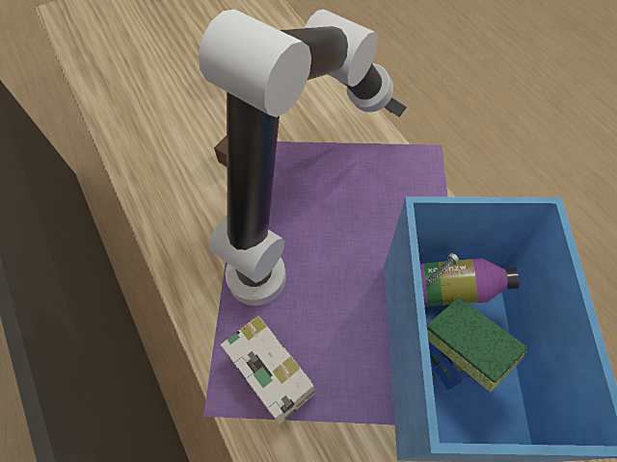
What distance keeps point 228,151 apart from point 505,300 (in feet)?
1.670

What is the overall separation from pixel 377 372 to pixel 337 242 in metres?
0.231

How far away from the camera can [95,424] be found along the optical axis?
2.401ft

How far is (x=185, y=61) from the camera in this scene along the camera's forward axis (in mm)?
1038

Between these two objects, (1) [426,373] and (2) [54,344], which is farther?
(2) [54,344]

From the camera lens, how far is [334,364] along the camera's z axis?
70.9 centimetres

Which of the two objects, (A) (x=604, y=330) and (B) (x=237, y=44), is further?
(A) (x=604, y=330)

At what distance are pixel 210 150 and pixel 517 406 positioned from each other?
0.698m

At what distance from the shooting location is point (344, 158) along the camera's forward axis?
0.898 m

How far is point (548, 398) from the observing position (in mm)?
602

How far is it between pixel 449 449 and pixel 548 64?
1.860 m

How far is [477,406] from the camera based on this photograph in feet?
2.208

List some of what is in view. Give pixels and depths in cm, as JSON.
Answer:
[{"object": "sponge", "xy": [475, 343], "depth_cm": 56.5}, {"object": "box", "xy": [269, 369], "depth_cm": 63.4}]

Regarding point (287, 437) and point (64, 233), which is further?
point (64, 233)

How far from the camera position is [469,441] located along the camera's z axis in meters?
0.651

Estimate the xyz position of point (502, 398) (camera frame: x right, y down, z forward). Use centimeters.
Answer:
(28.8, 24.9, 67.8)

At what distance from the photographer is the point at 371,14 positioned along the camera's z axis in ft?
6.625

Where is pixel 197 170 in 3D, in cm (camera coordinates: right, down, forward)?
(-21.7, -11.7, 89.1)
